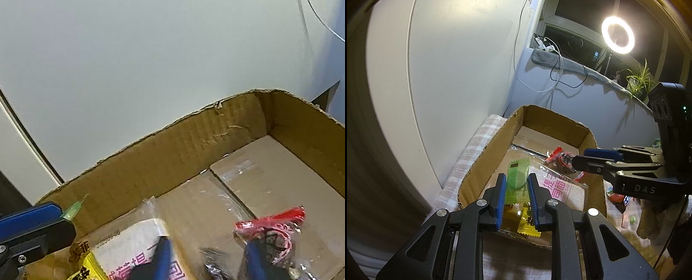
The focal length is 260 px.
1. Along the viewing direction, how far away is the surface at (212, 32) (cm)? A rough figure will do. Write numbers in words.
Twenty-nine centimetres
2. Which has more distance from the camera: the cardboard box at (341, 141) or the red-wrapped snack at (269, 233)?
The cardboard box
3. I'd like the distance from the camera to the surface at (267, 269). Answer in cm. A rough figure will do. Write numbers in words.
Eight centimetres
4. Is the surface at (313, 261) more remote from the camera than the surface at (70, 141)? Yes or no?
No
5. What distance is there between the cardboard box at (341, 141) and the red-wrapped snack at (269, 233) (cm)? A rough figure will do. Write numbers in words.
Ten centimetres
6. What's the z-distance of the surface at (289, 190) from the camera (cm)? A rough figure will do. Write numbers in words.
Twenty-one centimetres
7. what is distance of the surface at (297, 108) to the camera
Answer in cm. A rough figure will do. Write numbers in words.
Twenty-two centimetres
